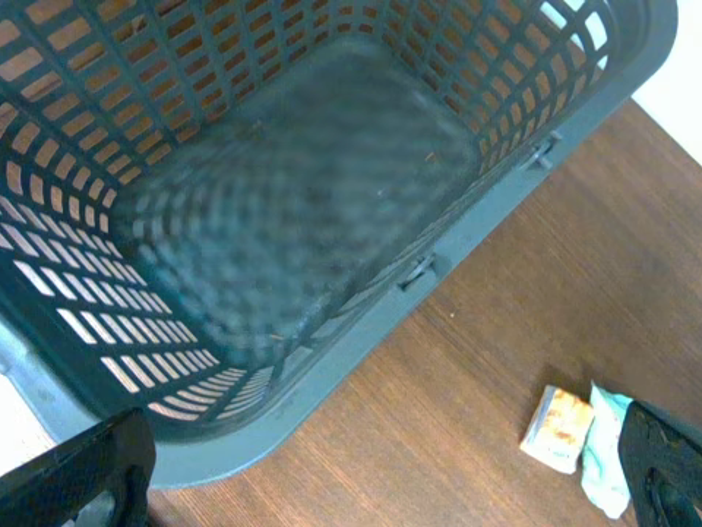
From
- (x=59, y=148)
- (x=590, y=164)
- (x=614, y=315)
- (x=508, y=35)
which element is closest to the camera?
(x=59, y=148)

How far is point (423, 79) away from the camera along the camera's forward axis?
1.802 feet

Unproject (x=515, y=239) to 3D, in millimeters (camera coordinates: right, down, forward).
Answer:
(195, -28, 548)

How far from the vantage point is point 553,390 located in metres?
0.499

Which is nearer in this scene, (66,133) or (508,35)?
(66,133)

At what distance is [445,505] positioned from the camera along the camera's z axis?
479mm

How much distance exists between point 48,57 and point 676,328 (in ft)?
2.156

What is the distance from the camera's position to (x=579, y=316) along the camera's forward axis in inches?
20.96

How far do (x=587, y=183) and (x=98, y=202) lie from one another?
54.5 centimetres

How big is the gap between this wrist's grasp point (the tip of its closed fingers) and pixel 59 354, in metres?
0.181

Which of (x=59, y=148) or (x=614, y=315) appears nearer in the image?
(x=59, y=148)

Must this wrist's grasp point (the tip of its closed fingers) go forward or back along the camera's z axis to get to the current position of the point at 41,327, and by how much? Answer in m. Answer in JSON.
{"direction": "forward", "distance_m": 0.126}

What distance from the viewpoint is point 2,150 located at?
0.336 meters

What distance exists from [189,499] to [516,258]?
0.428 m

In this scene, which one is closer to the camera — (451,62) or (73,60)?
(73,60)

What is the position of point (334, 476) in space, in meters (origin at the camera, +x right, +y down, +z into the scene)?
(-0.016, 0.215, 0.479)

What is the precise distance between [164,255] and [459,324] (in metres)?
0.318

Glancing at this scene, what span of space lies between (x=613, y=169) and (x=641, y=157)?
46 millimetres

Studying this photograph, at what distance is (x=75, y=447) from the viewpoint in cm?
7.9

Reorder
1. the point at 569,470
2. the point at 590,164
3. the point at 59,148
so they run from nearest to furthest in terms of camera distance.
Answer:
the point at 59,148 < the point at 569,470 < the point at 590,164

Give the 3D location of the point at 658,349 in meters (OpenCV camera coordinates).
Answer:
(0.365, 0.102, 0.530)

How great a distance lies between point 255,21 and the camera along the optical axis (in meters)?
0.454

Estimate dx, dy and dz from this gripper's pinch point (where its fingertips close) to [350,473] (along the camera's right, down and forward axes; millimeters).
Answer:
(-7, 179, 386)

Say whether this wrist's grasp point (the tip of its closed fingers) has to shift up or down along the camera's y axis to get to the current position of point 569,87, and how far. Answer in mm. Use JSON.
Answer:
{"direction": "up", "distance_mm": 172}

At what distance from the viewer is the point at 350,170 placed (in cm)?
52.6

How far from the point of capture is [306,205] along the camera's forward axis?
515 mm

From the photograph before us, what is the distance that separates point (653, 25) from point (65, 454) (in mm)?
359
